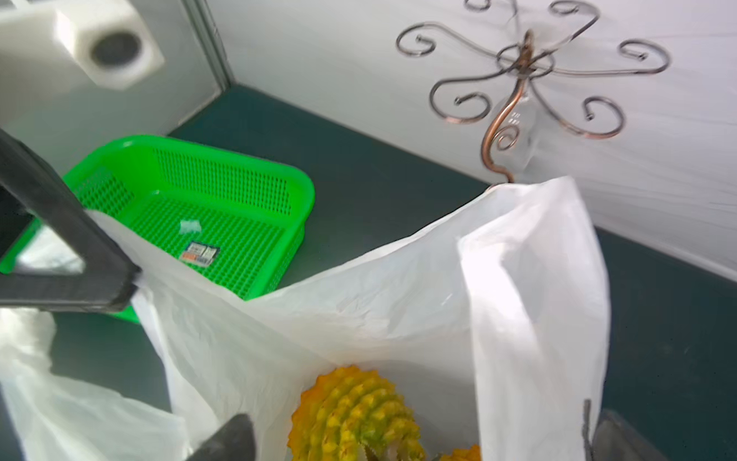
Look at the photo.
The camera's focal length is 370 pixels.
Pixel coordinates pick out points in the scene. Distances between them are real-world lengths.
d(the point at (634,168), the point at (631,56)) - 16cm
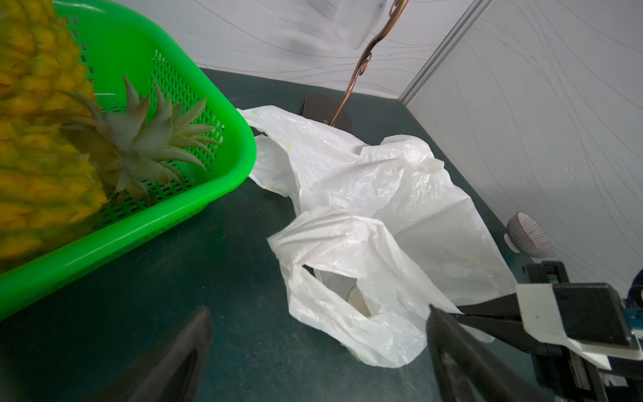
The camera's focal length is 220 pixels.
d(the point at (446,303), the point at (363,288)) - 8cm
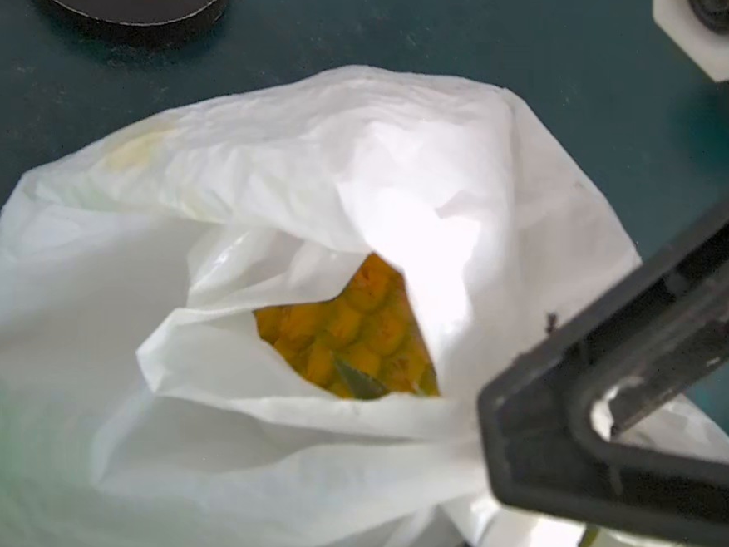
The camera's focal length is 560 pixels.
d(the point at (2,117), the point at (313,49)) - 18cm
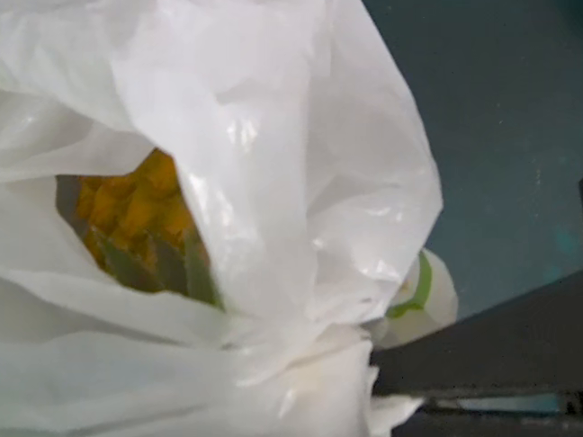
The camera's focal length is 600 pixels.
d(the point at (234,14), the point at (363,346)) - 7cm
